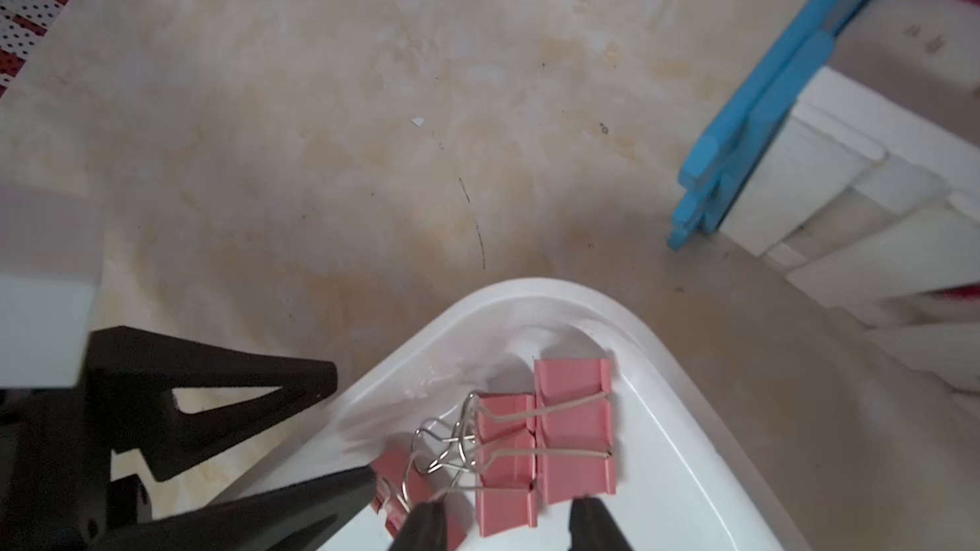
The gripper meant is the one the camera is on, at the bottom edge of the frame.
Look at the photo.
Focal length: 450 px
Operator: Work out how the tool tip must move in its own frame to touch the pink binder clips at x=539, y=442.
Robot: 1.5cm right; 4.8cm down; 7.3cm forward
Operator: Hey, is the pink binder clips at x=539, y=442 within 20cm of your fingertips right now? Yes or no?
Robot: yes
